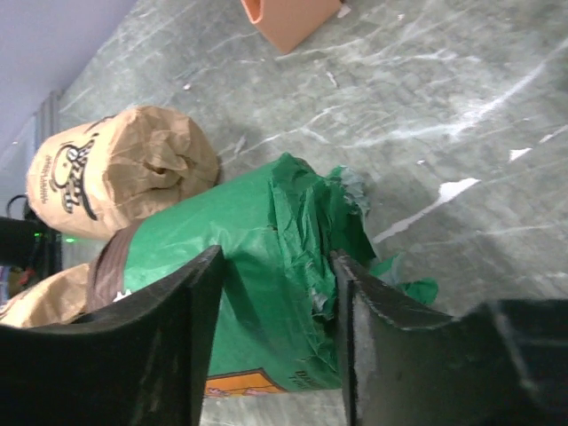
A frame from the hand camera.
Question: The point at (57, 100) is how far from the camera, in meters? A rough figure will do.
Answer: 0.59 m

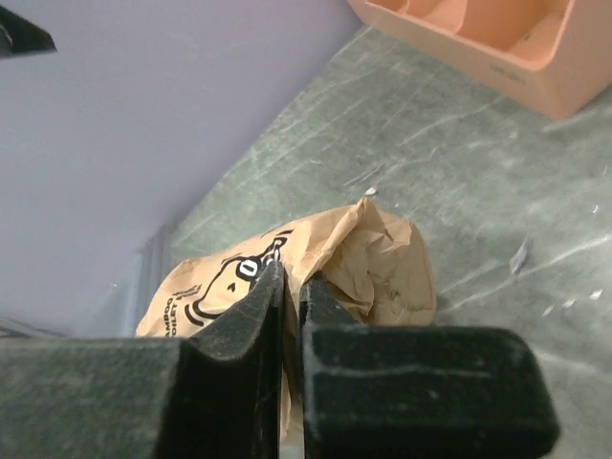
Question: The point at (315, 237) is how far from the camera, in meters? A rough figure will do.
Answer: 0.15 m

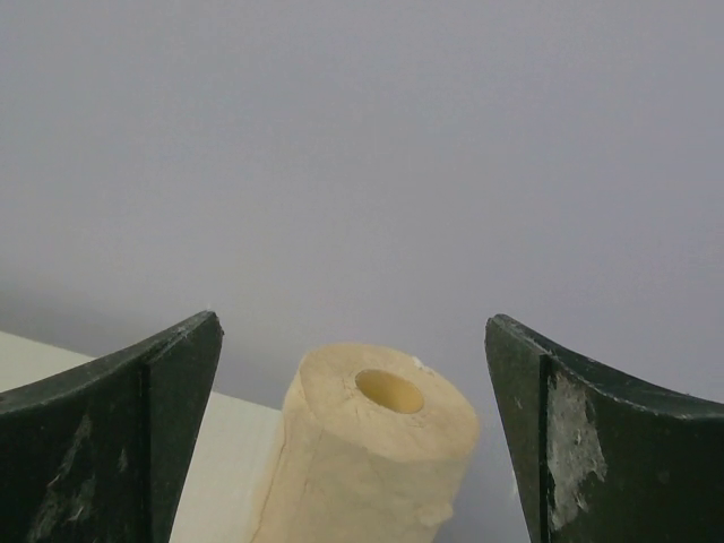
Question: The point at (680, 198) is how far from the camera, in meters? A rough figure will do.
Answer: 0.36 m

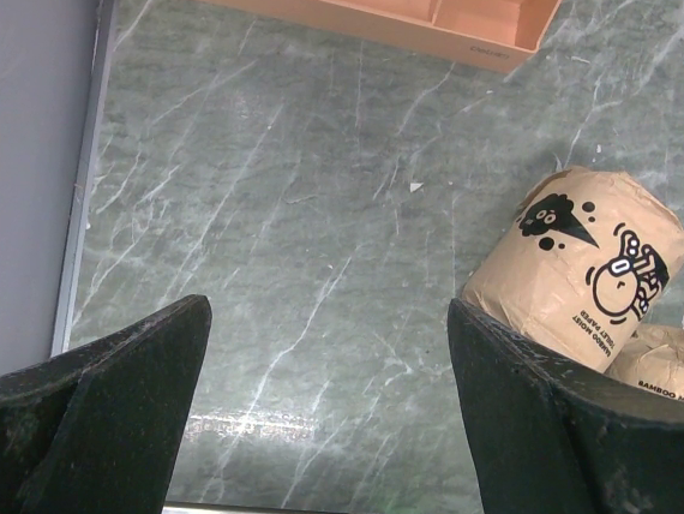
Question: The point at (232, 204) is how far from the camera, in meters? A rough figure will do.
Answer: 0.36 m

